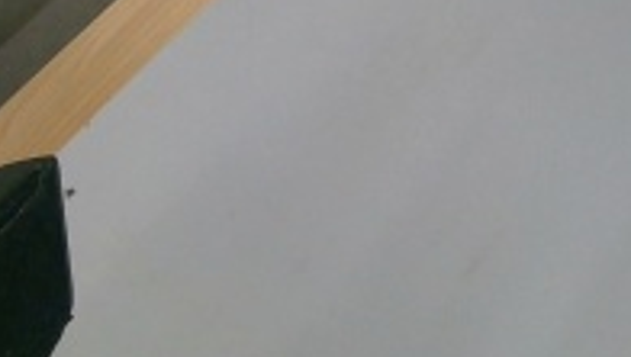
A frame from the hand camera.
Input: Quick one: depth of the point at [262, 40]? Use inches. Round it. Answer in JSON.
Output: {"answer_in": 15}
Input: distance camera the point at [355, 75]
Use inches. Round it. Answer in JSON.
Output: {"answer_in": 13}
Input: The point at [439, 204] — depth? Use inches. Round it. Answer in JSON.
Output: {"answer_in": 11}
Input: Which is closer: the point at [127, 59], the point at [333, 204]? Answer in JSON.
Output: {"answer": "point at [333, 204]"}
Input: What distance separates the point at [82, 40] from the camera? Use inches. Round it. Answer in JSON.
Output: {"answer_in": 18}
